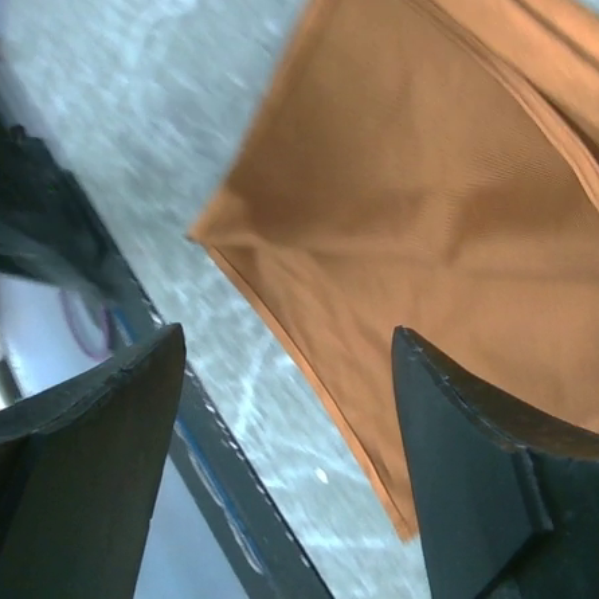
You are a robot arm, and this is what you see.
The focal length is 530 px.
Sideways move to line up with the cloth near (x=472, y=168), please.
Answer:
About 7.8 cm to the right, I think.
how far do I still have to push forward to be even with the cloth
Answer:
About 10.3 cm.
